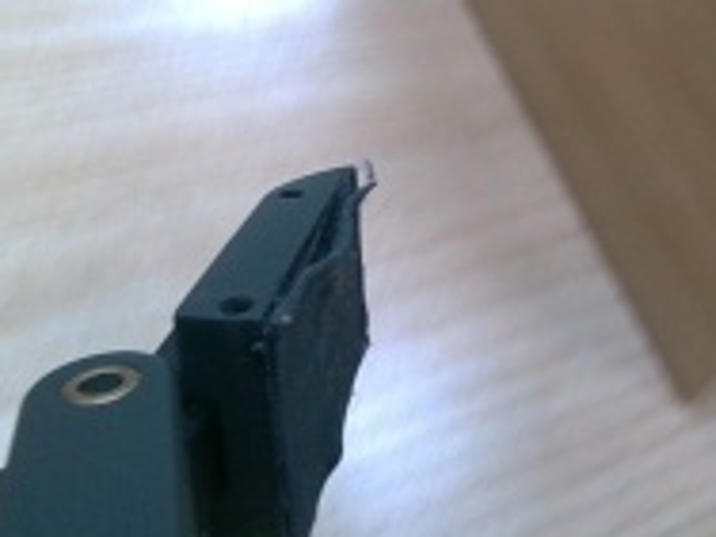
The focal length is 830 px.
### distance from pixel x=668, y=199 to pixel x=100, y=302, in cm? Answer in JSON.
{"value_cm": 10.4}

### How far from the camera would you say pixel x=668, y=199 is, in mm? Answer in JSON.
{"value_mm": 145}

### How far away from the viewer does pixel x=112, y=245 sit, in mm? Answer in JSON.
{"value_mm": 165}

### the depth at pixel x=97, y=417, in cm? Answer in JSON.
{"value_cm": 6.8}

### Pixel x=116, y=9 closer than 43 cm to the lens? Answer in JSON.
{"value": true}

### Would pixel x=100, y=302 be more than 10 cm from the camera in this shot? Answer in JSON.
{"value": true}

